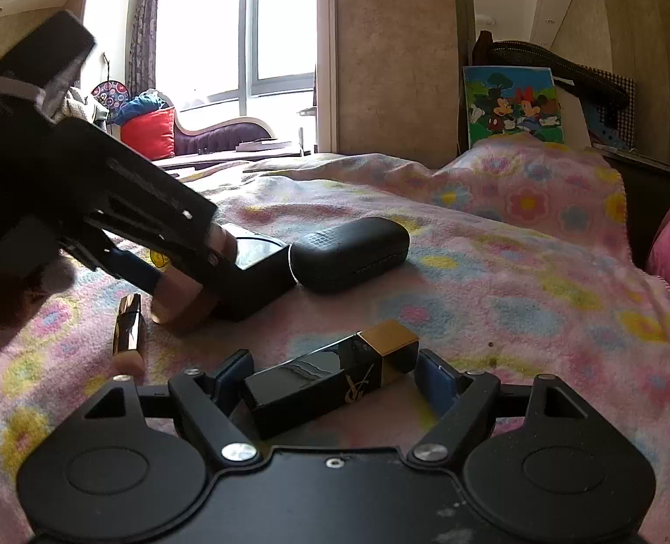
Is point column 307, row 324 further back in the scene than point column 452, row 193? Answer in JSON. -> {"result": false}
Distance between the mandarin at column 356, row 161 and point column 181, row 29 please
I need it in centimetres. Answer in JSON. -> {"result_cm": null}
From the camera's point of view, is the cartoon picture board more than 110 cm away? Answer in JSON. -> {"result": false}
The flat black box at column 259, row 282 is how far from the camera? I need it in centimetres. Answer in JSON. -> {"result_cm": 18.8}
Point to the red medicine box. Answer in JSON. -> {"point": null}
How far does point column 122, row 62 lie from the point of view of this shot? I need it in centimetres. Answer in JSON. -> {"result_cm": 178.1}
